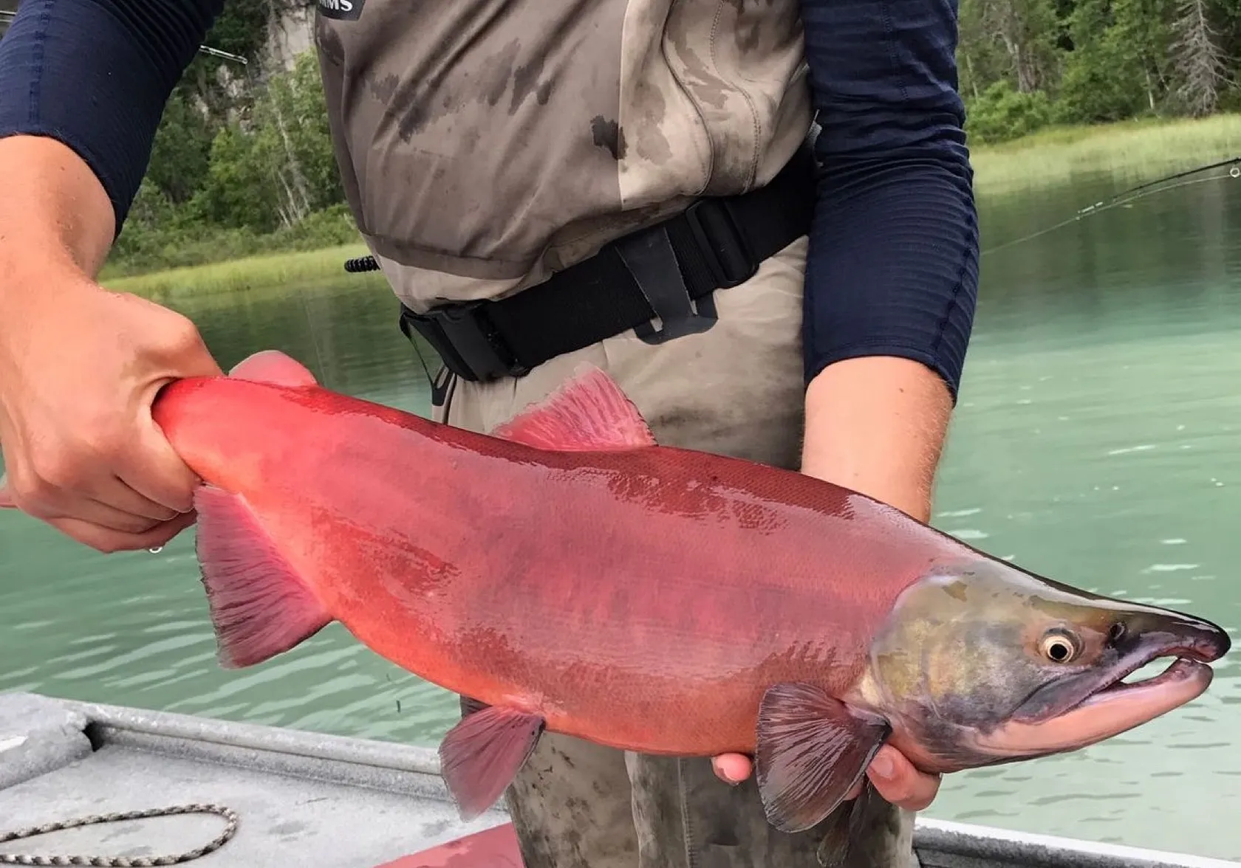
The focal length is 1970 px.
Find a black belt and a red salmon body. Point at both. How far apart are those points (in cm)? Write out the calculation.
Black belt: at (628, 284), depth: about 130.7 cm
Red salmon body: at (645, 592), depth: about 107.0 cm
Offset across the image: about 18.6 cm
Depth offset = 130.7 - 107.0 = 23.7 cm
Straight-line distance = sqrt(offset across the image^2 + depth offset^2) = sqrt(18.6^2 + 23.7^2) = 30.1 cm
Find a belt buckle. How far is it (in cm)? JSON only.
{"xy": [468, 341], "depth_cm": 137.1}
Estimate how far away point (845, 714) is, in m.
1.049
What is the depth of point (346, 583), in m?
1.122
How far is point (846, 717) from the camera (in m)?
1.048
